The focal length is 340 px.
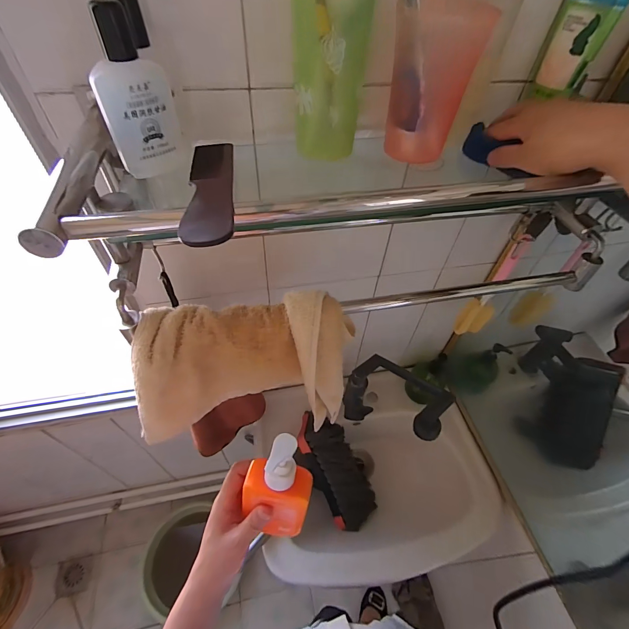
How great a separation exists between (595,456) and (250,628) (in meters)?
1.217

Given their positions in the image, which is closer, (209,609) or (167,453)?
(209,609)

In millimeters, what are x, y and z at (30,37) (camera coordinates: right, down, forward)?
(-240, -233, 284)

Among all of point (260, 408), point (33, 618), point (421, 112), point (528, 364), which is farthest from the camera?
point (33, 618)

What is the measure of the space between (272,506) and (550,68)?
22.19 inches

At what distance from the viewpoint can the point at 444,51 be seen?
28.6cm

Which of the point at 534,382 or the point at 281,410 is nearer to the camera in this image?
the point at 281,410

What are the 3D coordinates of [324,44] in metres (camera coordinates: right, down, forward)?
(0.008, -0.219, 0.273)

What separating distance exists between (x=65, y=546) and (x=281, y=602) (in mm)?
777

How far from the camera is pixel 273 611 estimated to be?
117.3cm

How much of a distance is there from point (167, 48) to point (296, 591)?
1517 mm

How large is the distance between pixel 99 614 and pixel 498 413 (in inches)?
59.59

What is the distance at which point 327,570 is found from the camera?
681 mm

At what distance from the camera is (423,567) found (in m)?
0.679

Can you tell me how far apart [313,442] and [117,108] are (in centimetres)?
61.7

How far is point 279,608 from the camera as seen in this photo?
1.177 metres

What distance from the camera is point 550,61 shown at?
366mm

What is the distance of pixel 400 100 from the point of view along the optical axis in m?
0.321

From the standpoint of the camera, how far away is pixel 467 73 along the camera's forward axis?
303 millimetres

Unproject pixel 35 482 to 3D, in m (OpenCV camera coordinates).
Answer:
(-0.999, 0.602, 1.206)

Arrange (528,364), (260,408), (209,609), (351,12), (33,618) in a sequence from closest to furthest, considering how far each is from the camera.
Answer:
(351,12) → (209,609) → (260,408) → (528,364) → (33,618)

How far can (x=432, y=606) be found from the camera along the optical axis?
3.795 feet

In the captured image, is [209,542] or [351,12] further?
[209,542]
